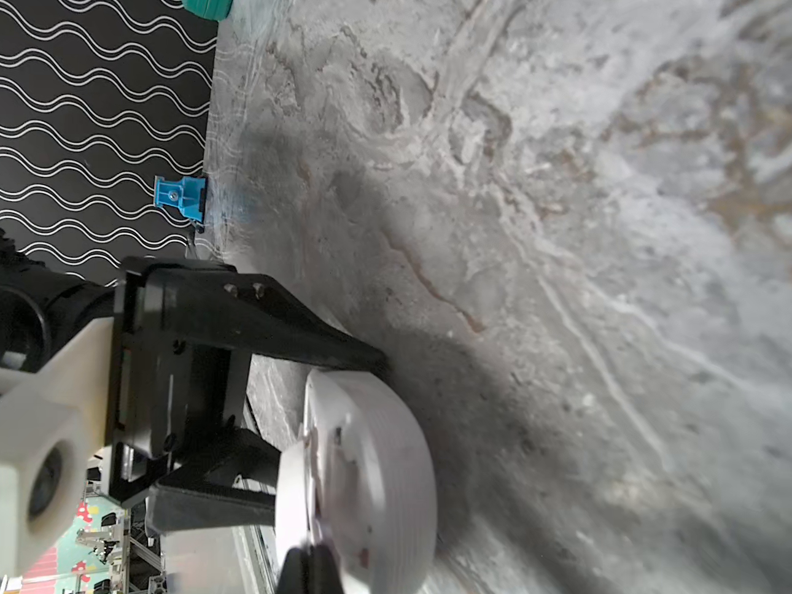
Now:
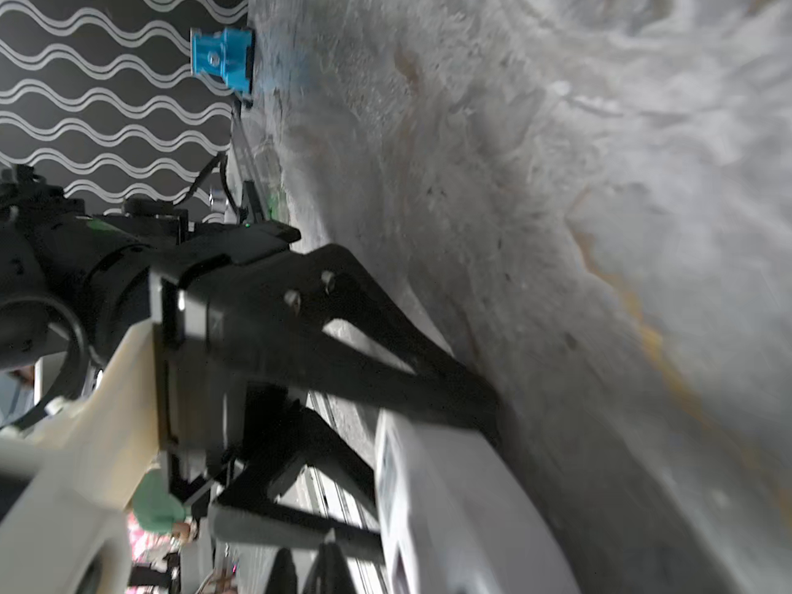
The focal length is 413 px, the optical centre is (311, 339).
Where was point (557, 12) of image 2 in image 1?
[366, 129]
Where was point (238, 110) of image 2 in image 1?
[192, 237]
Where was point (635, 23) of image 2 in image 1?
[392, 127]
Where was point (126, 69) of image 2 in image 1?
[97, 203]
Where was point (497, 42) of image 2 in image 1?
[344, 149]
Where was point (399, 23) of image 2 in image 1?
[298, 150]
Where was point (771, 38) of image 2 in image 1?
[430, 125]
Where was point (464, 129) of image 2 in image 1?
[333, 198]
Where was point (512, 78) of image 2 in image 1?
[352, 164]
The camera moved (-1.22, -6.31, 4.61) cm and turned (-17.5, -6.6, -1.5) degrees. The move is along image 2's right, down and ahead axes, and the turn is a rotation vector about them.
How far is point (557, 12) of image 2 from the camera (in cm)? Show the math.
Match in image 1: (366, 129)
Lens distortion: small, but non-square pixels can throw off triangulation
Estimated depth ≈ 9.6 cm
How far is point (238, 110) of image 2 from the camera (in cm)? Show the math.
Match in image 1: (192, 237)
Lens distortion: small, but non-square pixels can throw off triangulation
Estimated depth ≈ 57.4 cm
